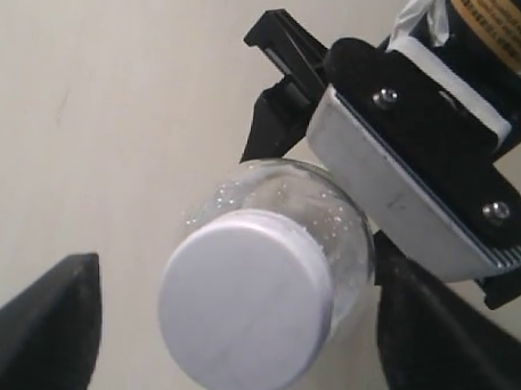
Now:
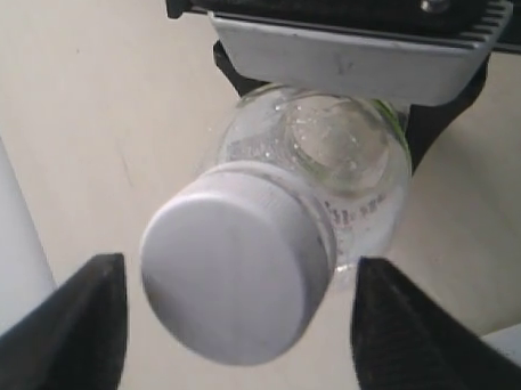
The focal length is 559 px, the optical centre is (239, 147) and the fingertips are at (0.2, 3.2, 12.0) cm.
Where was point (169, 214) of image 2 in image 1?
[223, 234]
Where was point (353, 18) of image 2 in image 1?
[432, 180]
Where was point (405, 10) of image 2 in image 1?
[469, 203]
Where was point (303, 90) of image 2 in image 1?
[340, 191]
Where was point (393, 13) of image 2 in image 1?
[461, 198]
